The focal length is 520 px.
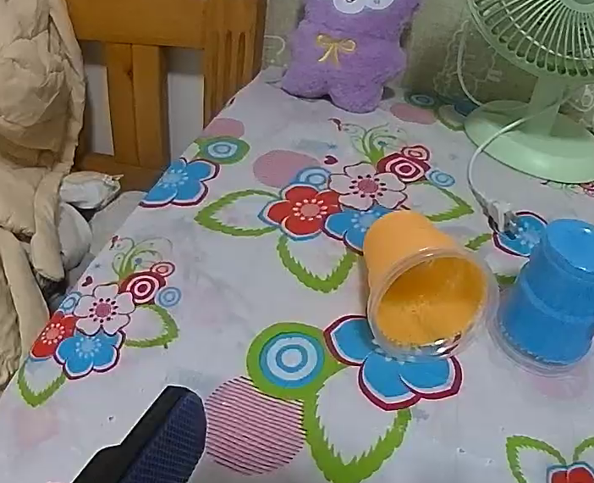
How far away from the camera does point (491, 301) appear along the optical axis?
1.126 feet

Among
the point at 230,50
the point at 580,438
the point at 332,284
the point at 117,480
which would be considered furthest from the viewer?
the point at 230,50

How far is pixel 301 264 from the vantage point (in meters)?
0.365

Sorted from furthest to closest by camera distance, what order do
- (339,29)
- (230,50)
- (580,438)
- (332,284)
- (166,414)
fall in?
1. (230,50)
2. (339,29)
3. (332,284)
4. (580,438)
5. (166,414)

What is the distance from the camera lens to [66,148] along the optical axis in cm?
72.5

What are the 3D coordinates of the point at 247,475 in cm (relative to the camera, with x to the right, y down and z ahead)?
(-2.9, 11.4, 23.8)

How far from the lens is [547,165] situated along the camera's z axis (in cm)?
49.3

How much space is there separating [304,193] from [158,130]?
0.391 meters

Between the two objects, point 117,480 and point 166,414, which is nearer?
point 117,480

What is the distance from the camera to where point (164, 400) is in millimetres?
108

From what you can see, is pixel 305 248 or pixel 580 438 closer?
pixel 580 438

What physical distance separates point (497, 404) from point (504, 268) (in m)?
0.133

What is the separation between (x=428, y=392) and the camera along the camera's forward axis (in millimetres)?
283

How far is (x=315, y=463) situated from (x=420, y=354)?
3.90 inches

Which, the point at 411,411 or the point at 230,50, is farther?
the point at 230,50

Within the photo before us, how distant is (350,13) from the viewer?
525 mm

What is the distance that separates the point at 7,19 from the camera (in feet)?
1.734

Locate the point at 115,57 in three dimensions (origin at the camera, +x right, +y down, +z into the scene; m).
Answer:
(-0.272, -0.257, 0.687)

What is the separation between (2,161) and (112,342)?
1.490ft

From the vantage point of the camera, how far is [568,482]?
23.0 centimetres

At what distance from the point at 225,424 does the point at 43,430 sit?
0.103 meters

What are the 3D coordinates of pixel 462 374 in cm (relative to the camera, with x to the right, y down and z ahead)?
(9.7, 8.0, 29.3)

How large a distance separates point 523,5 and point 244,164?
282mm
